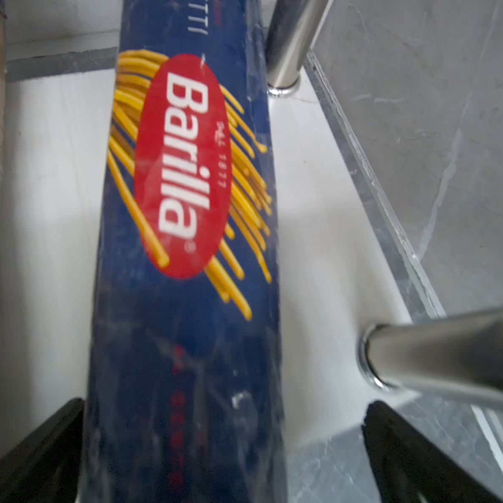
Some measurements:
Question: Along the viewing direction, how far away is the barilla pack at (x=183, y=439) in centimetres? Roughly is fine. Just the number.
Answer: 7

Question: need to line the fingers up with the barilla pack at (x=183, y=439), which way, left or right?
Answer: left

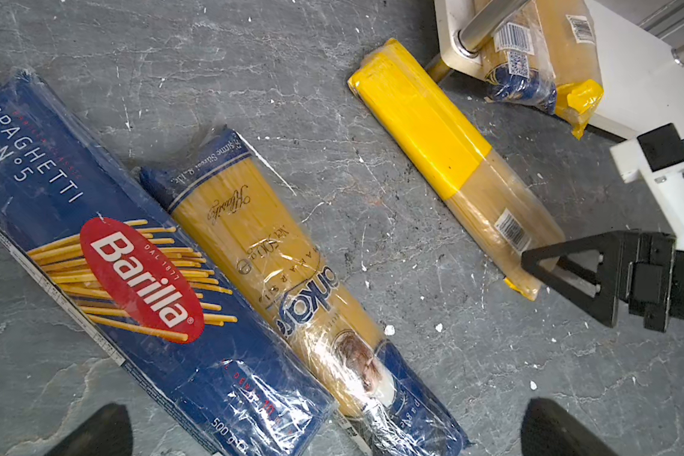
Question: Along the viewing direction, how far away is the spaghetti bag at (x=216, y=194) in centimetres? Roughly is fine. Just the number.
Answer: 27

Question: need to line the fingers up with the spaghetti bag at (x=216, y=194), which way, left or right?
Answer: left

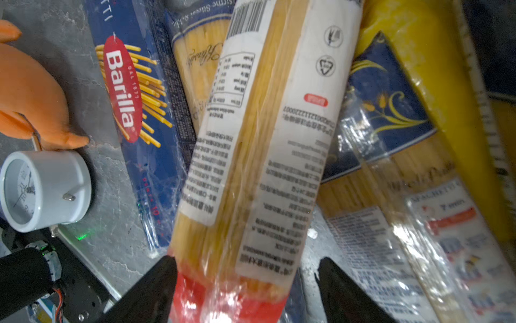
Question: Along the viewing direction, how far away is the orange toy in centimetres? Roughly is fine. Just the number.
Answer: 19

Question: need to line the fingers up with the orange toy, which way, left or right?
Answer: left

